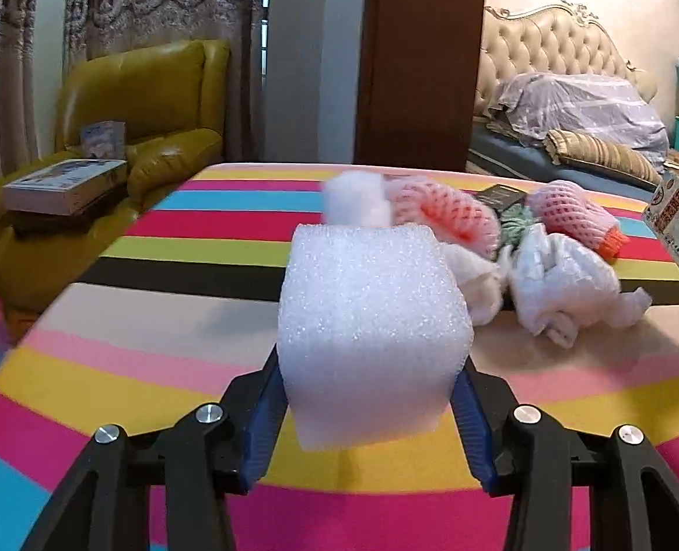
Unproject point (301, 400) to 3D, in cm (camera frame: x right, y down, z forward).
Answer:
(-1.1, 3.4, 9.4)

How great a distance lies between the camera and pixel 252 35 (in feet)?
4.48

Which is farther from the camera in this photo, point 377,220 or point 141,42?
point 141,42

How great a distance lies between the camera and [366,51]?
64.7cm

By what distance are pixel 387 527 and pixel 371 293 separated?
0.10 m

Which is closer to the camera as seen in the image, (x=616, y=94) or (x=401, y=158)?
(x=401, y=158)

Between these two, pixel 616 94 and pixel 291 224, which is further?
pixel 616 94

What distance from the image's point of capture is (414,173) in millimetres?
506

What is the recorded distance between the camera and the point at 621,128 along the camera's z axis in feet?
4.52

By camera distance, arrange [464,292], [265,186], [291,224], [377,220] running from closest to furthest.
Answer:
[464,292] → [377,220] → [291,224] → [265,186]

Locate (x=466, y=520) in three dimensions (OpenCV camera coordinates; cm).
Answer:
(4.9, 10.3, 11.7)

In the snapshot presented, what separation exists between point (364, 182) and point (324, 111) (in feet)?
4.10

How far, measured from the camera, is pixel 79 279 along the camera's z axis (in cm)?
26.4

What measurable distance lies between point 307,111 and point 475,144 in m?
0.89

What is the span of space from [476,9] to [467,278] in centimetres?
76.2

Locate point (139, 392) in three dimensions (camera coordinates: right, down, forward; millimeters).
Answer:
(-114, 66, 173)

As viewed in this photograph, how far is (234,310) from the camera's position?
23.8 cm

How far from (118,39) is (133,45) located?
111 millimetres

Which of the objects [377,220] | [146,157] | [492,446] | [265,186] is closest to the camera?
[492,446]

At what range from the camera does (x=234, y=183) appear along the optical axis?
46.0 cm

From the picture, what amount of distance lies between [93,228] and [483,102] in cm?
195.9

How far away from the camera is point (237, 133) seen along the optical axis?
1.60 meters

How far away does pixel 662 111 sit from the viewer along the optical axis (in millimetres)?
1932
